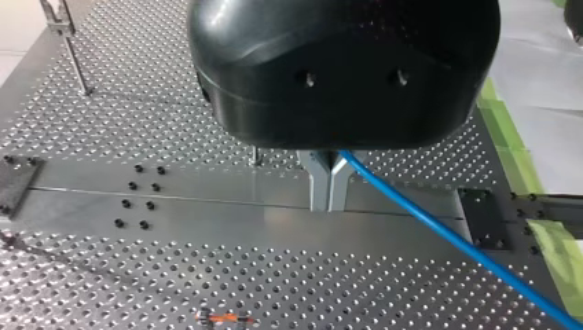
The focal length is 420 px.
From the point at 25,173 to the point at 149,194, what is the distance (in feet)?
0.544

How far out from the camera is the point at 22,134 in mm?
604

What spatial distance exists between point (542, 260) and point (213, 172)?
0.446 meters

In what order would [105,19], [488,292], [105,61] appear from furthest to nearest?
[105,19] → [105,61] → [488,292]

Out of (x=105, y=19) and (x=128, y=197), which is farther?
(x=105, y=19)

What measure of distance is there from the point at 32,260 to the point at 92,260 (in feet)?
0.220

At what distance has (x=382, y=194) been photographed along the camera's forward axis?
583 mm

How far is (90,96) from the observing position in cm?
66.5

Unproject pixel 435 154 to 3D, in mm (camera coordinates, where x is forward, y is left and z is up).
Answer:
(642, -215, 30)

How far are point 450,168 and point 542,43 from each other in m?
0.485

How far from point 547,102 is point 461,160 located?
0.262 metres

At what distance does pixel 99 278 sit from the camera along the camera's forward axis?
0.476m

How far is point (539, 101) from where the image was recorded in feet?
2.495

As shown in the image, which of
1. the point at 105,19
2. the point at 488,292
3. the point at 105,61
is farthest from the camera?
the point at 105,19

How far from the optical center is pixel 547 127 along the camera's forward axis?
0.712 metres

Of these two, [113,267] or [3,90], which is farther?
[3,90]

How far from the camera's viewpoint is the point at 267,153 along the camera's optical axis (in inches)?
24.22

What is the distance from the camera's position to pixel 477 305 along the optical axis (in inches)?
19.12

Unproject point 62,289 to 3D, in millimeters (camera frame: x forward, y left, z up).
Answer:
(461, 255, -127)

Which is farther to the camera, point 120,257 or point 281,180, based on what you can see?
point 281,180

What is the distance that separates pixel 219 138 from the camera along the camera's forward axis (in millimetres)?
632

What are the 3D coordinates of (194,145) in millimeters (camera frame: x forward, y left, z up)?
(617, 148, 43)

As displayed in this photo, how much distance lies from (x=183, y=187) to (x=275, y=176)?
127mm
